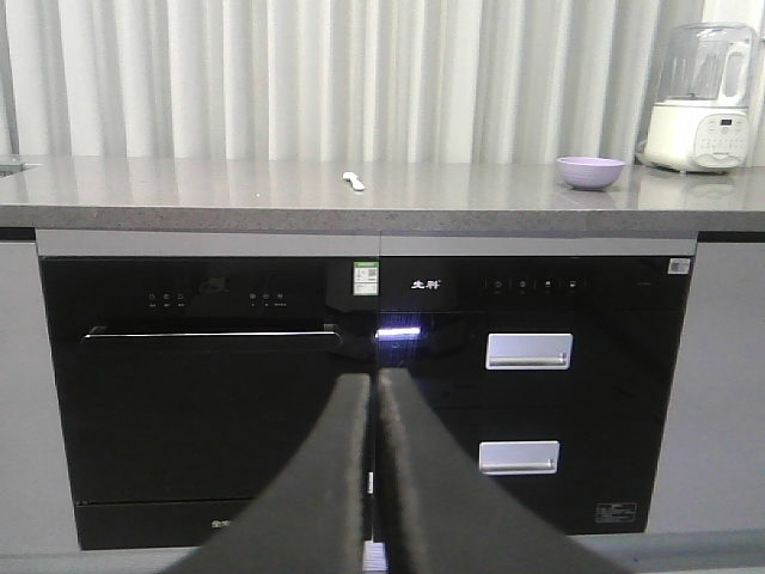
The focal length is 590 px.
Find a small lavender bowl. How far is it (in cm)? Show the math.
Location: (580, 172)
Edges: (591, 157), (591, 189)
Span in pixels = 189 - 157 = 32 px
Actual span ≈ 6.9 cm
Depth = focal length * actual span / span in pixels = 590 * 6.9 / 32 = 127.2 cm
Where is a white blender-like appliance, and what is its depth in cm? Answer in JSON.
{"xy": [699, 122], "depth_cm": 145.5}
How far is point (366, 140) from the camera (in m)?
1.60
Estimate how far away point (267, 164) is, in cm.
151.0
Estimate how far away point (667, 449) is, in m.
1.24
